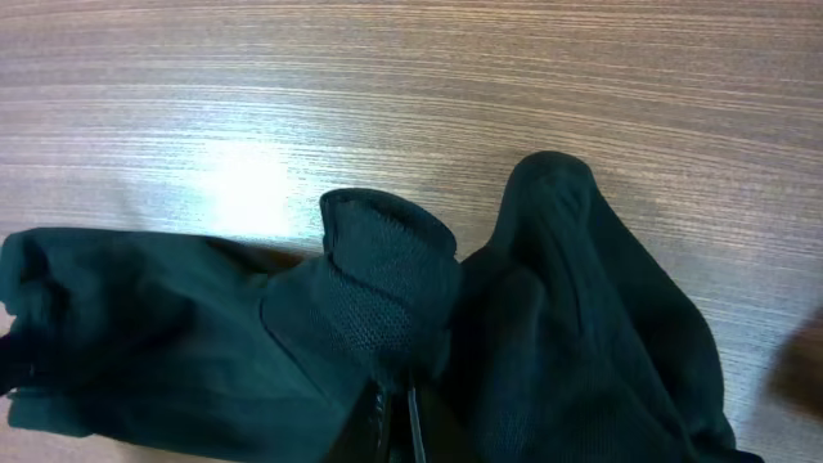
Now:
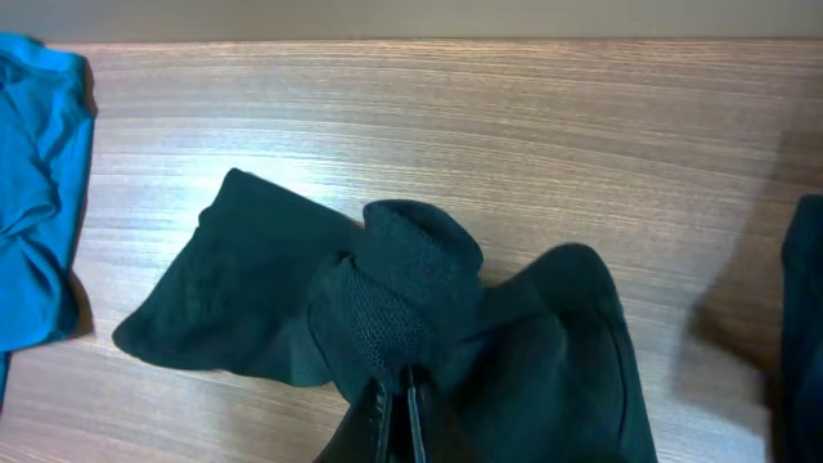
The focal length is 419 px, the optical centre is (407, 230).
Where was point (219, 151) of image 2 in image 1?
[123, 130]
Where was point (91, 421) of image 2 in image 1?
out of view
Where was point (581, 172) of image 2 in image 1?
[615, 155]
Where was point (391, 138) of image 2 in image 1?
[344, 108]
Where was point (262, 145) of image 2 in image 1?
[177, 122]
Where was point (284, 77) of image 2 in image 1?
[199, 24]
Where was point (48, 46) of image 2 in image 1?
out of view
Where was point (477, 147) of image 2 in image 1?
[464, 118]
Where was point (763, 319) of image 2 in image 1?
out of view
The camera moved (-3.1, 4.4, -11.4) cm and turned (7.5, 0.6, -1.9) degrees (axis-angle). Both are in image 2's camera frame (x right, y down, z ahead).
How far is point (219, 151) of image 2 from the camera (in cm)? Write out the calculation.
Same point in image 1: (123, 130)
Lens distortion: small
With the camera's turn undone = (123, 130) rotated by (-7.5, -0.6, 1.9) degrees = (126, 177)
Disparity in x = 126 - 219 = -93 px
Pixels from centre = 126 - 407 = -281 px
Depth = (focal length * move right - pixels from centre * move ahead) / disparity = (419 * (-3.1) - (-281) * (-11.4)) / (-93) = (-1298.9 - 3203.4) / (-93) = -4502.3 / (-93) = 48.4 cm
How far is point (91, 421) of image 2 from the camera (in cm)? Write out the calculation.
Same point in image 1: out of view, so can't triangulate
Depth ≈ 45.4 cm
